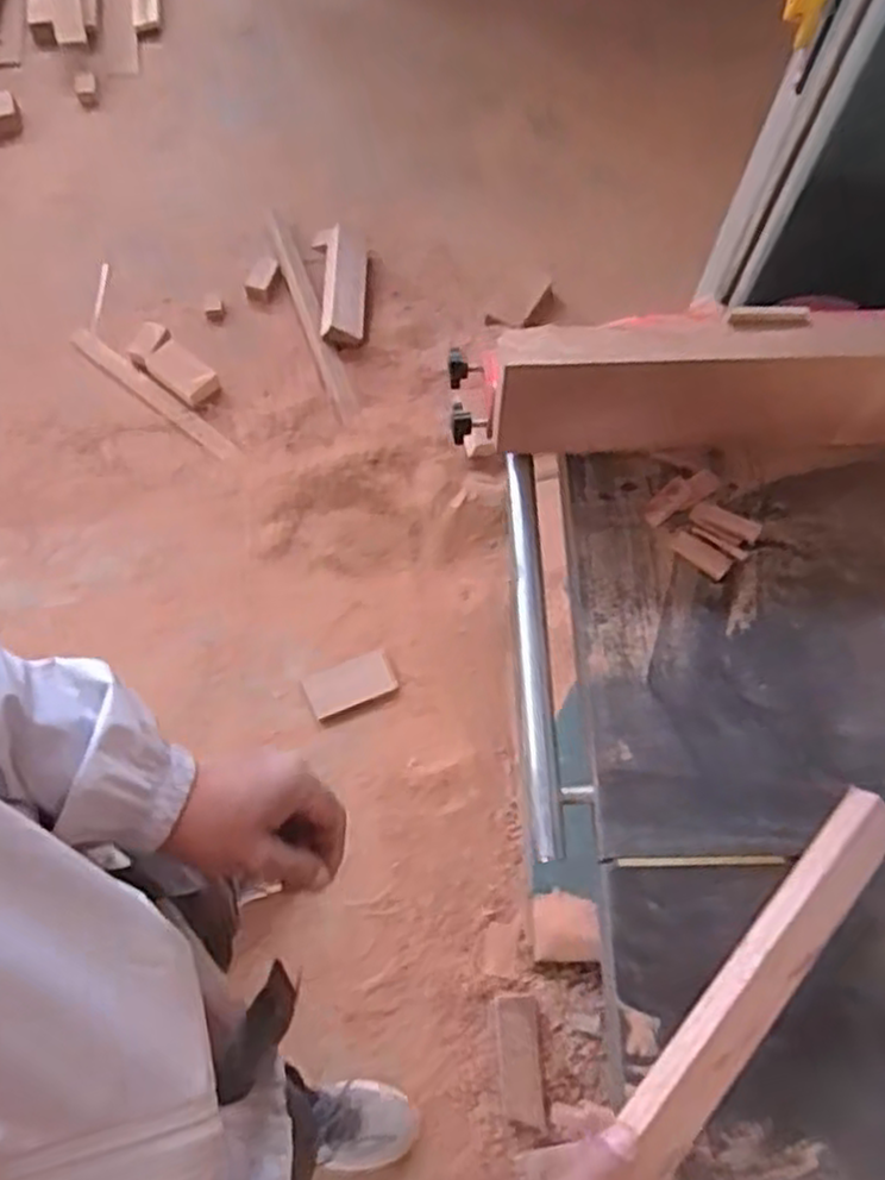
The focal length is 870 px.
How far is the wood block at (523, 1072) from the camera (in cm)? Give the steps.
Edges: (514, 993), (524, 1129)
Physical size ≈ 19.4 cm
Size in the image = √((524 - 514)² + (1129 - 993)²) = 136 px
Depth = focal length × physical size / size in the image = 870 × 19.4 / 136 = 124.1 cm
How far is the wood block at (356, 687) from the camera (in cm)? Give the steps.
Edges: (307, 703), (393, 668)
Physical size ≈ 15.6 cm
Size in the image = √((393 - 307)² + (703 - 668)²) = 93 px
Depth = focal length × physical size / size in the image = 870 × 15.6 / 93 = 145.9 cm
